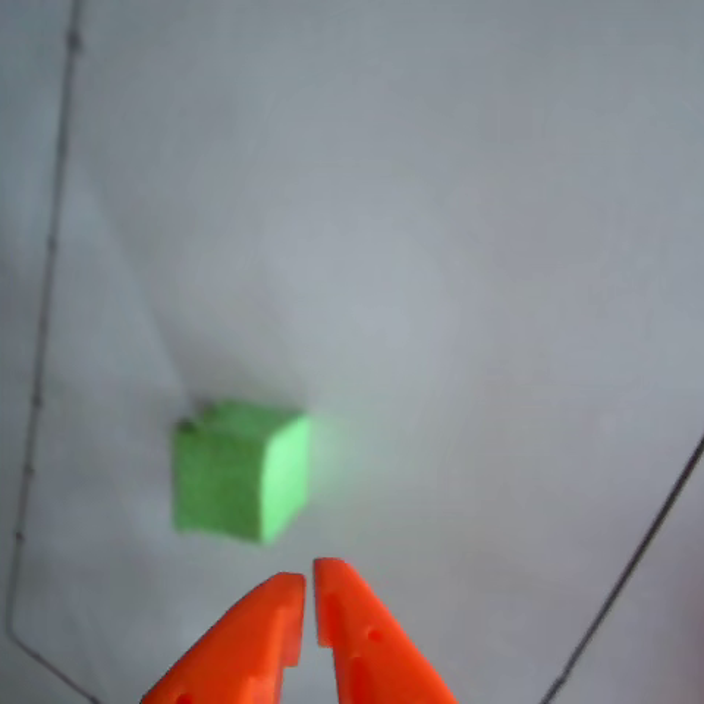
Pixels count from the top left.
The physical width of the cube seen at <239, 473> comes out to 0.05 meters.
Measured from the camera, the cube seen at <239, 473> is 0.15 meters away.
